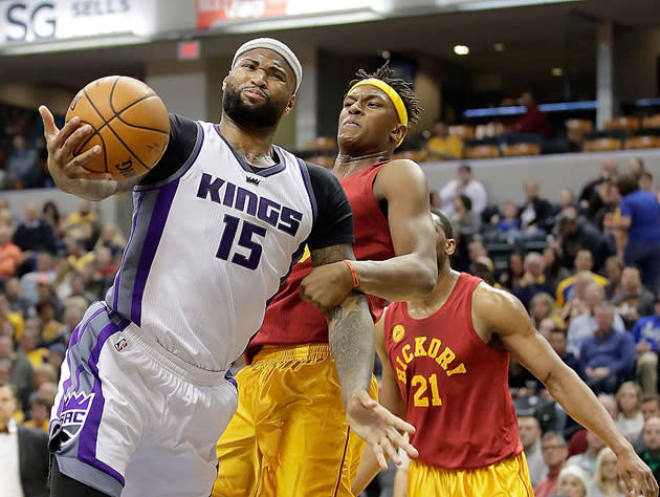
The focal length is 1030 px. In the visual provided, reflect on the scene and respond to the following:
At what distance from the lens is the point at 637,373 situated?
341 inches

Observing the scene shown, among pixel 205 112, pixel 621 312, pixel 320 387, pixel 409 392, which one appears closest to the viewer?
pixel 320 387

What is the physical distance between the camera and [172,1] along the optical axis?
1817 cm

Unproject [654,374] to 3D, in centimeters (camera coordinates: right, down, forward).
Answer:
(270, 105, 855)

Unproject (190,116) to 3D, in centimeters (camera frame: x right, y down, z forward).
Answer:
(-270, -253, 1978)

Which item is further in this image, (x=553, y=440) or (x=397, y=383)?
(x=553, y=440)

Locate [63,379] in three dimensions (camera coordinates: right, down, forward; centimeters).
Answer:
(-91, 45, 351)

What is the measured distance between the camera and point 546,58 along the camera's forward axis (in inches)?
845

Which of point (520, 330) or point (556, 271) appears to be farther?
point (556, 271)

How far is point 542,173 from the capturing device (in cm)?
1519

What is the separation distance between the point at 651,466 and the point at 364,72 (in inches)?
147

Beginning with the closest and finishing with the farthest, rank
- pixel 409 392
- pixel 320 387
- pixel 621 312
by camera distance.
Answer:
pixel 320 387, pixel 409 392, pixel 621 312

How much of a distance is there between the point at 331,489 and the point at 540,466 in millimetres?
3653

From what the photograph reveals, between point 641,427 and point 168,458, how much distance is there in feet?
16.2

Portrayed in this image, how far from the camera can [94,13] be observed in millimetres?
18500

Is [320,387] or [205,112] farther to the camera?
[205,112]

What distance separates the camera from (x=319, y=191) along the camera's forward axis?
151 inches

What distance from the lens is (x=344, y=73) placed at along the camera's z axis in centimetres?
2006

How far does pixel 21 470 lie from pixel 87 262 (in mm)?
6339

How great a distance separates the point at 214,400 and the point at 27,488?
457 centimetres

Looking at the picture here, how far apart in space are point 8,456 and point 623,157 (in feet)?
32.6

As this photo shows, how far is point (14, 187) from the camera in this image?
19859 mm

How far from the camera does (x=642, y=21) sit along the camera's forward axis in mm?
17562
